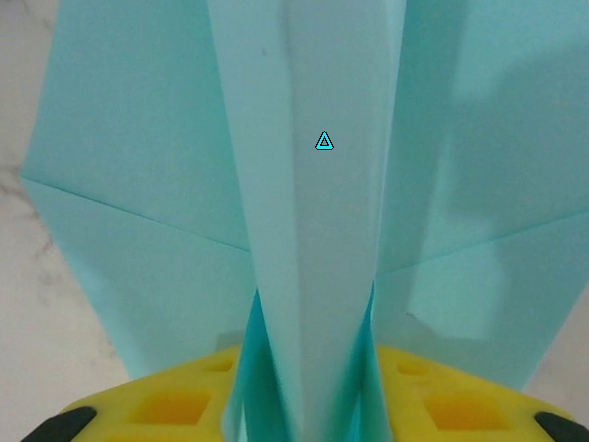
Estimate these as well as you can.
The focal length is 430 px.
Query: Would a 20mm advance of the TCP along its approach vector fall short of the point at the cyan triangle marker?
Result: No.
